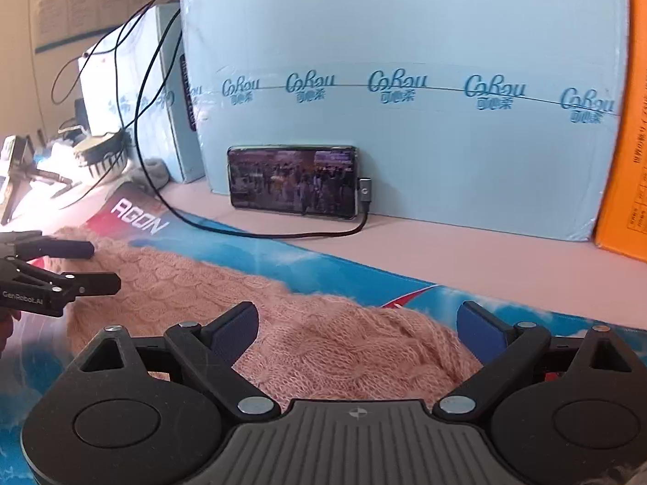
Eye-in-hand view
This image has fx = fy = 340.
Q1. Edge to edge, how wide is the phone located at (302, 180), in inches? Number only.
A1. 2.8

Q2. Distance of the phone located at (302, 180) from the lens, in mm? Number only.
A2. 352

